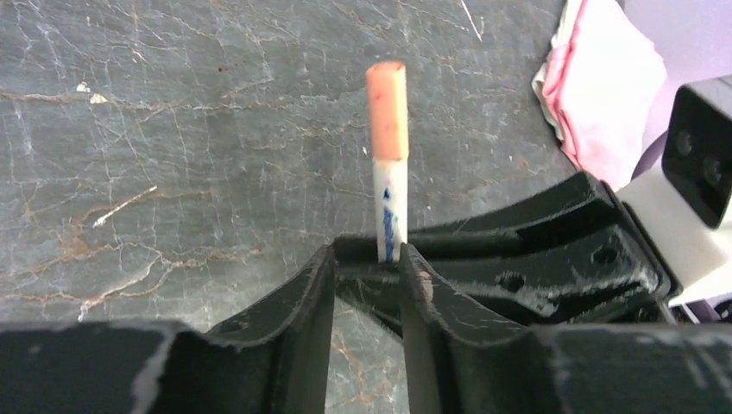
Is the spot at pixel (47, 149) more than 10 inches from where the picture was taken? no
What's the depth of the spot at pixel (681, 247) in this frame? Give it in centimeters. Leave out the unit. 13.6
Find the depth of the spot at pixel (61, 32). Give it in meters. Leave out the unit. 0.174
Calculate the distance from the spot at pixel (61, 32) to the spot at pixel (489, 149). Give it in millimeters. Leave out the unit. 329
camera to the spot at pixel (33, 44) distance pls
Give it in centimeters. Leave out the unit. 16.8
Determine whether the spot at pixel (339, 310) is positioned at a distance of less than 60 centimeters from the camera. yes
